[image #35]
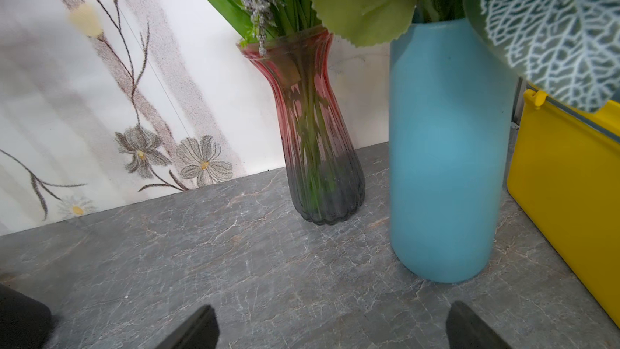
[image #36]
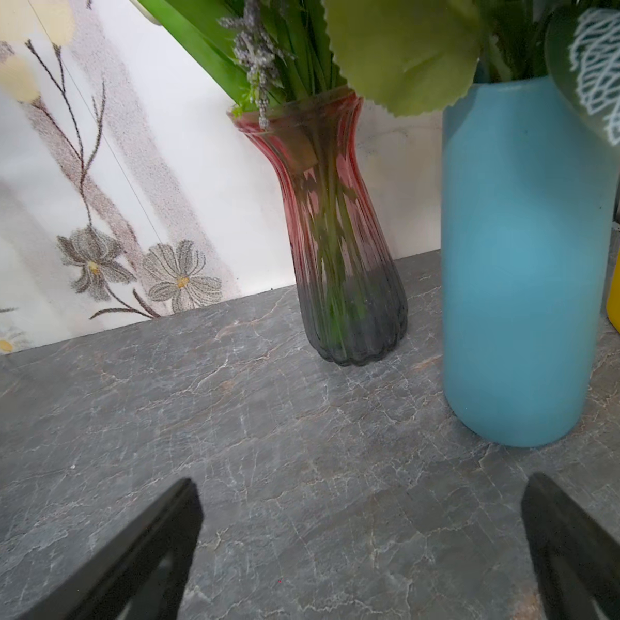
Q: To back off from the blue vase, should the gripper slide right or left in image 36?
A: left
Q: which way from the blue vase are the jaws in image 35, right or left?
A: left
